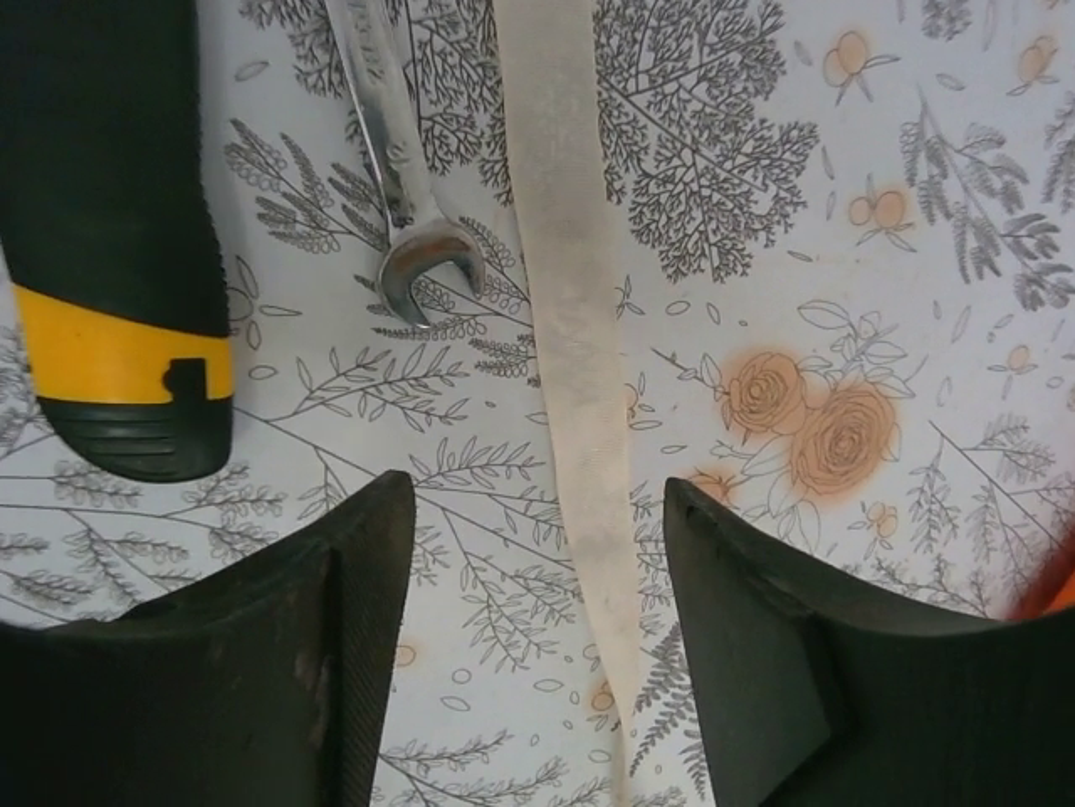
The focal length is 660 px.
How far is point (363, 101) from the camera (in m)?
0.15
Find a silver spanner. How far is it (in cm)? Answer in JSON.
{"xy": [403, 202], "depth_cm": 15.5}
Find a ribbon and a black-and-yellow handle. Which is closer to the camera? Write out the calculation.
Ribbon: pixel (563, 303), depth: about 18.0 cm
Black-and-yellow handle: pixel (118, 286), depth: about 13.2 cm
Comparison: 13.2 < 18.0
Closer to the camera: black-and-yellow handle
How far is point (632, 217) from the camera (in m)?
0.18
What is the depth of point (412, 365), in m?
0.17
